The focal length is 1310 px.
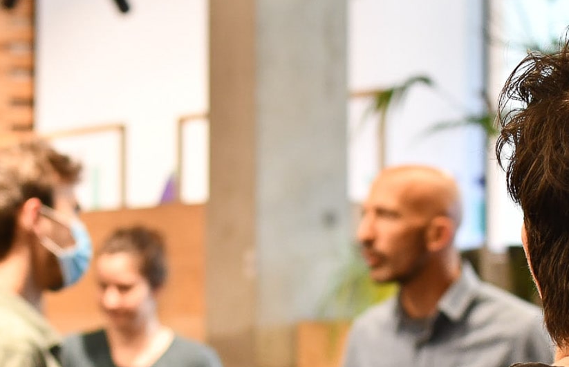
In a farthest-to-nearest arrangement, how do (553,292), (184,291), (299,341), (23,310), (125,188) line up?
(125,188), (184,291), (299,341), (23,310), (553,292)

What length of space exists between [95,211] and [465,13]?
13.5 ft

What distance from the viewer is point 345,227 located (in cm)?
441

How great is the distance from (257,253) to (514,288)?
2.68 feet

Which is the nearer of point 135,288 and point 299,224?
point 135,288

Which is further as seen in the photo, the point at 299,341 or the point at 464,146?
the point at 464,146

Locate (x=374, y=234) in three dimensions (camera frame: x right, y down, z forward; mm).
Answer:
(212, 121, 3085)

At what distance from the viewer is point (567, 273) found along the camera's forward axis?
0.95 m

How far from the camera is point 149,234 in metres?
3.67

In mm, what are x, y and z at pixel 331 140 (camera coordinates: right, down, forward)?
(156, -141, 4367)

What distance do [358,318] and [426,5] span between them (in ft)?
19.3

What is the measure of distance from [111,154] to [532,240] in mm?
7013

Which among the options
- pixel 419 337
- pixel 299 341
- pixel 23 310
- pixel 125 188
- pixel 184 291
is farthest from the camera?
pixel 125 188

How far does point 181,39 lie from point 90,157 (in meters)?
0.95

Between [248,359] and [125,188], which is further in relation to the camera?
[125,188]

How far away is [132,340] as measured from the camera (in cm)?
339

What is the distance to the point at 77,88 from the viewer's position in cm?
801

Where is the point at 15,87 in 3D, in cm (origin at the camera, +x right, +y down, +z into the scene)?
(-164, -58, 799)

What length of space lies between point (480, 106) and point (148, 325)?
6.02 meters

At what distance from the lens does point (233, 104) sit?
4330 millimetres

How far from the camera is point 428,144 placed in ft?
27.9

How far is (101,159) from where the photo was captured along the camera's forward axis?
790 centimetres

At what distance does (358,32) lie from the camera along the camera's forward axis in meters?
8.64
